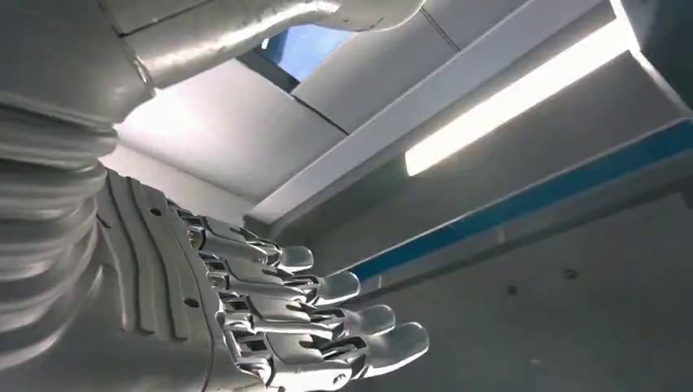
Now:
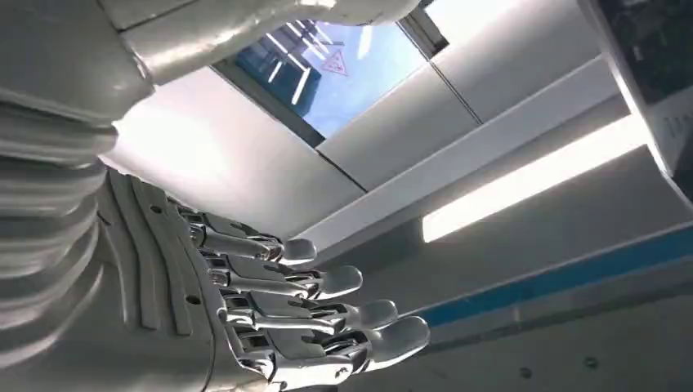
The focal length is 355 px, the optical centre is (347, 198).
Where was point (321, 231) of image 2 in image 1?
[305, 179]
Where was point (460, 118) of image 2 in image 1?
[437, 45]
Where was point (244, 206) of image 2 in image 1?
[227, 163]
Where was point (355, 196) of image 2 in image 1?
[337, 139]
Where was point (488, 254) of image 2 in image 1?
[472, 183]
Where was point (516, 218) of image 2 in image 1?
[498, 144]
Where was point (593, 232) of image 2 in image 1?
[573, 150]
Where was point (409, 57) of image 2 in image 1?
out of view
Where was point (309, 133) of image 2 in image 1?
[283, 78]
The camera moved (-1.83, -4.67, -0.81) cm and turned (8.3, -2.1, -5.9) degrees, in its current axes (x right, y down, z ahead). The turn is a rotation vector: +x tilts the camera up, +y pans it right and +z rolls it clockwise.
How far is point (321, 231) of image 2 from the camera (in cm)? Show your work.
Same point in image 1: (305, 179)
Lens distortion: small
Without the rotation = (305, 179) rotated by (-8.3, 2.1, 5.9) degrees = (318, 227)
Parallax in y = 227 − 231 = -4 px, too small to triangulate
Depth by eye ≈ 370.5 cm
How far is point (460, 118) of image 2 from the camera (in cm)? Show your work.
Same point in image 1: (437, 45)
Lens distortion: small
Without the rotation = (437, 45) rotated by (-8.3, 2.1, 5.9) degrees = (458, 112)
Parallax in y = 112 − 118 = -6 px, too small to triangulate
Depth by eye ≈ 282.6 cm
